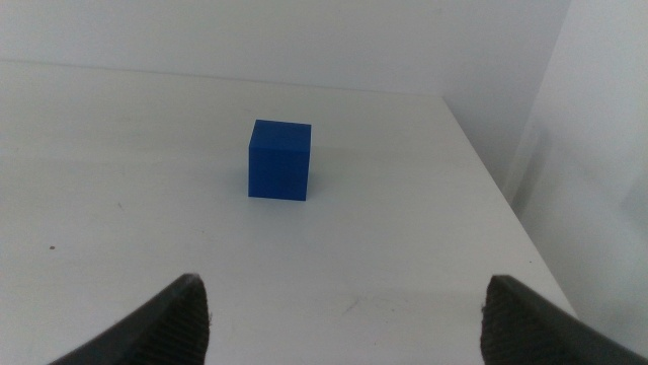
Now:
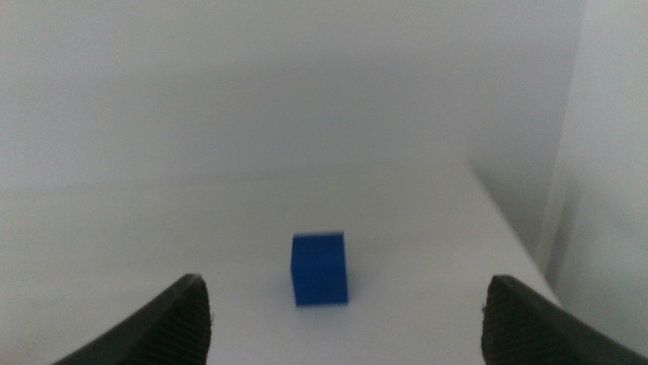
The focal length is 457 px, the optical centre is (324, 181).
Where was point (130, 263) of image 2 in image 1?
[67, 137]
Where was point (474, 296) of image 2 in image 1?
[439, 205]
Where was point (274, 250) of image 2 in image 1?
[232, 145]
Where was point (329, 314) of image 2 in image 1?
[285, 205]
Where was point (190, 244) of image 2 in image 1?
[139, 129]
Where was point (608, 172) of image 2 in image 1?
[582, 119]
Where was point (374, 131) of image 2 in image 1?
[352, 54]
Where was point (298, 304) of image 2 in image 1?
[250, 195]
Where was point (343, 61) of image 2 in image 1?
out of view
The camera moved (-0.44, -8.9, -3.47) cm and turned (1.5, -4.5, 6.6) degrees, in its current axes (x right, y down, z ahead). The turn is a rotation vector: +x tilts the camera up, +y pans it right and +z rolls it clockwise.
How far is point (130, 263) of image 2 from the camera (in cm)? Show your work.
In image 1: (67, 137)
Lens distortion: small
Corrected for the turn = (67, 137) rotated by (-1.5, 4.5, -6.6) degrees = (110, 177)
Parallax in y = 177 − 263 = -86 px
Pixels from centre = 177 − 181 = -4 px
Depth = (focal length × move down − pixels from centre × move ahead) ÷ parallax = (457 × (-8.9) − (-4) × (-3.47)) ÷ (-86) = (-4067.3 − 13.88) ÷ (-86) = -4081.18 ÷ (-86) = 47.5 cm
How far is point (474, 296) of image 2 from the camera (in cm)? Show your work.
In image 1: (439, 205)
Lens distortion: small
Corrected for the turn = (439, 205) rotated by (-1.5, 4.5, -6.6) degrees = (481, 202)
Parallax in y = 202 − 296 = -94 px
Pixels from centre = 202 − 181 = 21 px
Depth = (focal length × move down − pixels from centre × move ahead) ÷ parallax = (457 × (-8.9) − 21 × (-3.47)) ÷ (-94) = (-4067.3 − (-72.87)) ÷ (-94) = -3994.43 ÷ (-94) = 42.5 cm
